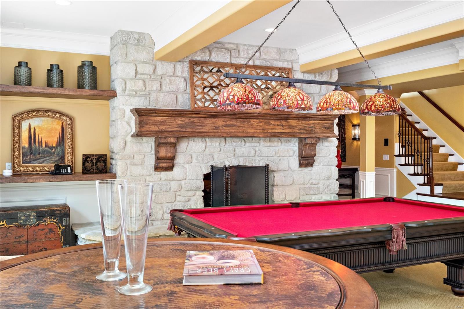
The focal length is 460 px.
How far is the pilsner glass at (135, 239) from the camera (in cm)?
106.6
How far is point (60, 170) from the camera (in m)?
6.11
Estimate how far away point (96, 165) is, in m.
6.29
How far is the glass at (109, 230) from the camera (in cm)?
117.4
